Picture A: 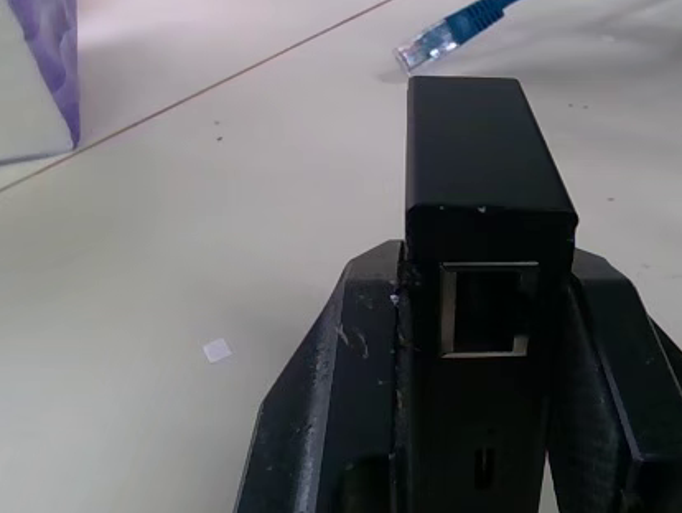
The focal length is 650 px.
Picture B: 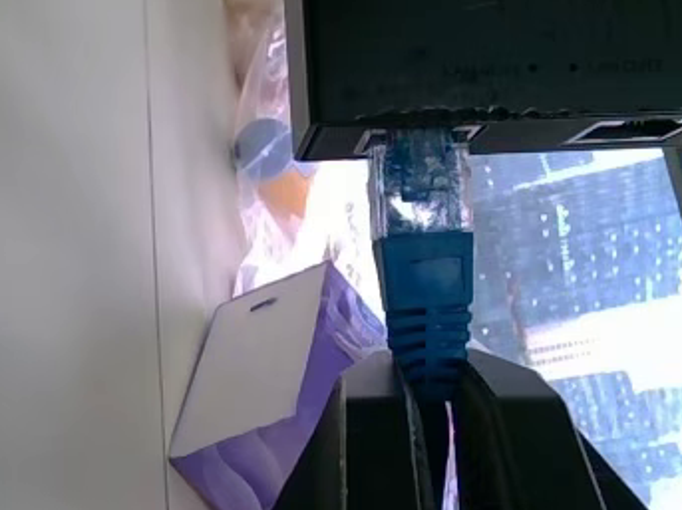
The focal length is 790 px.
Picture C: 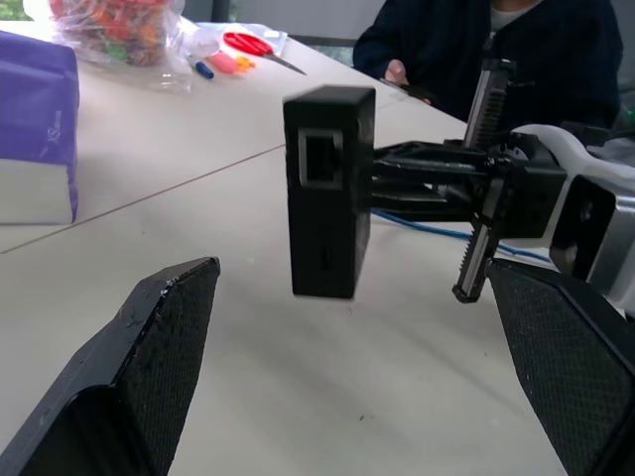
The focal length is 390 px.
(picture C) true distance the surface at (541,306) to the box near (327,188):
6.8 cm
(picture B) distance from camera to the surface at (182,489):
29.1 cm
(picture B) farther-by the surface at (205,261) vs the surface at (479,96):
29.2 cm
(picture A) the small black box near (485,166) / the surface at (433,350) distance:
2.4 cm
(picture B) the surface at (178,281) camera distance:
33.5 cm
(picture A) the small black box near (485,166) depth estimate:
8.0 cm
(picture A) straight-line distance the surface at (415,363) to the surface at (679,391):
3.0 cm
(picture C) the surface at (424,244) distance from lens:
36.6 cm
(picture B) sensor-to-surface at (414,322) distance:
9.1 cm
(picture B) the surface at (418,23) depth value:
8.6 cm
